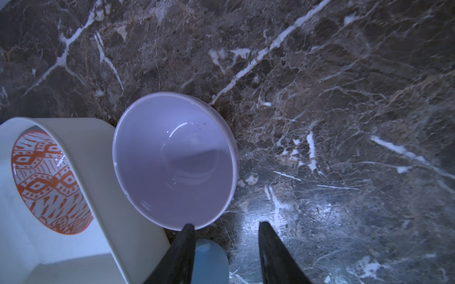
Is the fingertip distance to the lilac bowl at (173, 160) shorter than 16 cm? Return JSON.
{"result": true}
